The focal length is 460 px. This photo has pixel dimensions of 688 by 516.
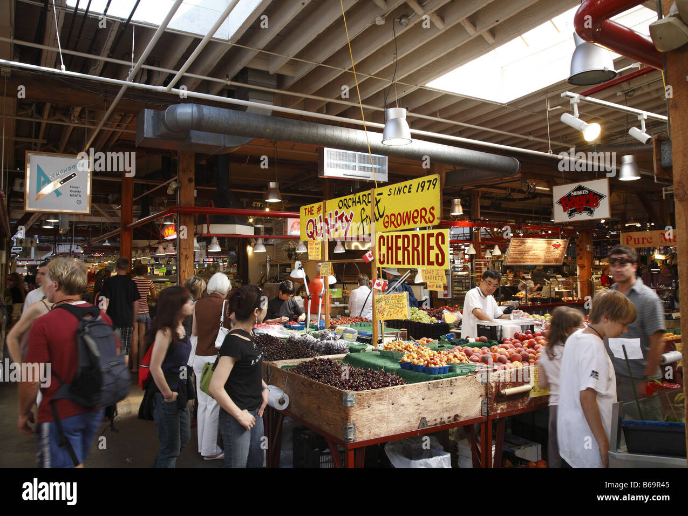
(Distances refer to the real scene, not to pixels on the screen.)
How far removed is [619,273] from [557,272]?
59.8 ft

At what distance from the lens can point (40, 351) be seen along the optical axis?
2.67 metres

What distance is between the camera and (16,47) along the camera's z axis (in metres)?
6.19

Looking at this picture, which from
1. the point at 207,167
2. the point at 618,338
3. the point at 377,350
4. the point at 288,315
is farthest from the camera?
the point at 207,167

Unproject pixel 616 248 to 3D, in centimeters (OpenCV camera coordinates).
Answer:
(255, -9, 427)

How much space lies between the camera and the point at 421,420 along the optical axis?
11.5 ft

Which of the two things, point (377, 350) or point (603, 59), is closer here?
point (603, 59)

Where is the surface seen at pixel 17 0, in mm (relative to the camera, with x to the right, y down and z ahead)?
(-3651, -2876, 5136)

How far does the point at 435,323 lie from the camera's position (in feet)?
25.0

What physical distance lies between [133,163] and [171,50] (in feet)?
17.3

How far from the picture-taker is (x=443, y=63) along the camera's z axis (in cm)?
630

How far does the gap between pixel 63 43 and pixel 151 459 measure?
5257mm

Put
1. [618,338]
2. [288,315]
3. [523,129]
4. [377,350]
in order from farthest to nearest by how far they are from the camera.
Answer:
1. [523,129]
2. [288,315]
3. [377,350]
4. [618,338]

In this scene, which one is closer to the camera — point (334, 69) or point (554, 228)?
point (334, 69)

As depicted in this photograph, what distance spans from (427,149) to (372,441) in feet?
18.0

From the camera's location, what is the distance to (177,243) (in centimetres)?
845

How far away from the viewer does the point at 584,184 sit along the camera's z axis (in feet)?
32.6

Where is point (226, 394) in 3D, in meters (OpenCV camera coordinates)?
(-0.76, 0.89, 2.98)

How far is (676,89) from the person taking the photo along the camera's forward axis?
7.44 ft

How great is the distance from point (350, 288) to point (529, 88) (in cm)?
926

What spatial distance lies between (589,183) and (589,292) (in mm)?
5361

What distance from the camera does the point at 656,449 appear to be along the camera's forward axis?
8.26 feet

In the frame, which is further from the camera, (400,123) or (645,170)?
(645,170)
